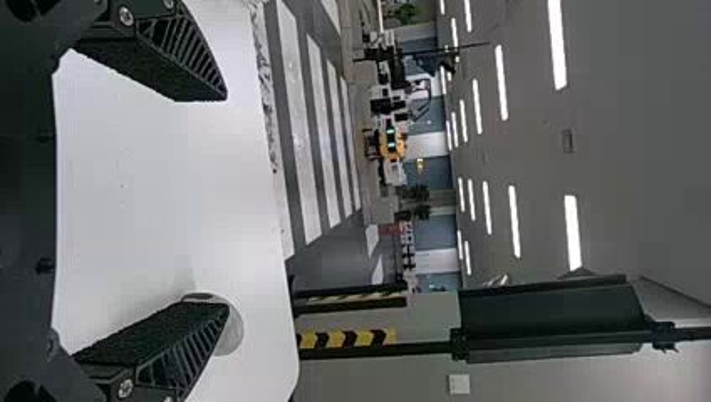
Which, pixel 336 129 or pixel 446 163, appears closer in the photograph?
pixel 336 129

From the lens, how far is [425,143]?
11413mm

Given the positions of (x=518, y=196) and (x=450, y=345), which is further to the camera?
(x=518, y=196)

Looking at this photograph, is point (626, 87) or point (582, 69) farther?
point (582, 69)

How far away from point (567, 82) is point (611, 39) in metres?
0.85

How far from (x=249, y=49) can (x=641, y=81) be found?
2.98 m

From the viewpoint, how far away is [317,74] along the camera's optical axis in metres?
4.35

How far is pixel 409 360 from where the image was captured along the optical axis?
231.2 cm

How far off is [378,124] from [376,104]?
1.770 feet

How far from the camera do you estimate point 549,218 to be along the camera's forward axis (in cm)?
465.8

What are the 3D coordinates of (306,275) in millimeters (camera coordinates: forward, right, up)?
(3162, -478, -662)

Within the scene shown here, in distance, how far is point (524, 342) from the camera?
57.53 inches

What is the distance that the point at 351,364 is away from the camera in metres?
2.37

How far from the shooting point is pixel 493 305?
1.58m

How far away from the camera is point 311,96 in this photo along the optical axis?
3.96m

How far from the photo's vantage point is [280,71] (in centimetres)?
306.4

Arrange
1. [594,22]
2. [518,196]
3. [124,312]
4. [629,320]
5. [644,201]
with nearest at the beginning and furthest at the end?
[124,312]
[629,320]
[644,201]
[594,22]
[518,196]

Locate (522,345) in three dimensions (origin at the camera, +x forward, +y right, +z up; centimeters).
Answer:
(146.0, 64.9, -59.2)

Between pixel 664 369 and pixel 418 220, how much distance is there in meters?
9.34

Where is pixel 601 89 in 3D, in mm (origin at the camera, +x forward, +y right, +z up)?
(3135, 2082, 955)

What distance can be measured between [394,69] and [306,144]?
6.48 metres

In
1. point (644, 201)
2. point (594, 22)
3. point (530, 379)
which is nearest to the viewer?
point (530, 379)

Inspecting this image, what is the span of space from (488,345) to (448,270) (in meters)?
10.05
